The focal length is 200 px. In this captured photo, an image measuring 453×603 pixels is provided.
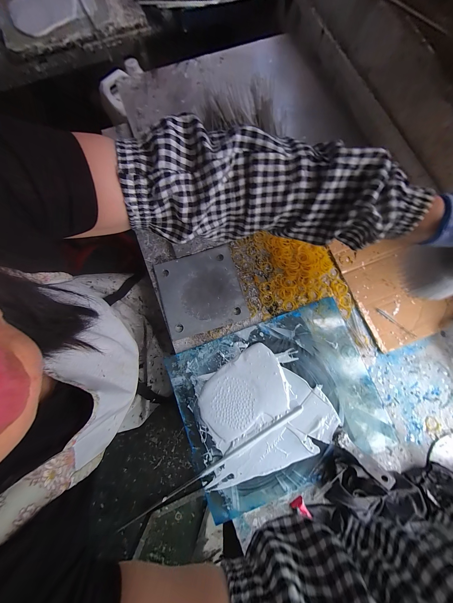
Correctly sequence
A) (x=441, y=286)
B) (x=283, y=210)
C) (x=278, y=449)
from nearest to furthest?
(x=283, y=210)
(x=441, y=286)
(x=278, y=449)

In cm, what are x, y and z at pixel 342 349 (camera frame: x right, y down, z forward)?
(27.0, 11.1, 46.2)

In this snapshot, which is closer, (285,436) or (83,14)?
(285,436)

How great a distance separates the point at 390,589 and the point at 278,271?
450mm

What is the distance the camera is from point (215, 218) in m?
0.231

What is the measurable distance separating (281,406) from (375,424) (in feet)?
0.696

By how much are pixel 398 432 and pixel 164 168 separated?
2.122 feet

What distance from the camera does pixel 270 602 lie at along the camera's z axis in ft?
0.417

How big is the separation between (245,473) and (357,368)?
0.335m

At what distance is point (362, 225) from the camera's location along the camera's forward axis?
21.5 cm

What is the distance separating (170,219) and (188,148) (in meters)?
0.069

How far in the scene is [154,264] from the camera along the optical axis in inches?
19.76

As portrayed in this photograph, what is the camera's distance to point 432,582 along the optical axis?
12.2 centimetres

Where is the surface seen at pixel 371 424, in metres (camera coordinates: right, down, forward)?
(0.320, 0.271, 0.438)

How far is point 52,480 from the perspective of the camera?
0.165 meters

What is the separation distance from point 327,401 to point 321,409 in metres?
0.021

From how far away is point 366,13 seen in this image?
1.580 ft

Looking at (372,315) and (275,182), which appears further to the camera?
(372,315)

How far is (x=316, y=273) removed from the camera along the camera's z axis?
0.493 m

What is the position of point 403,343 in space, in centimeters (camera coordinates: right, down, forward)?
(41.1, 9.8, 46.1)

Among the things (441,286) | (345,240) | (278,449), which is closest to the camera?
(345,240)

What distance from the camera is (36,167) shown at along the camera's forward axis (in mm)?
150
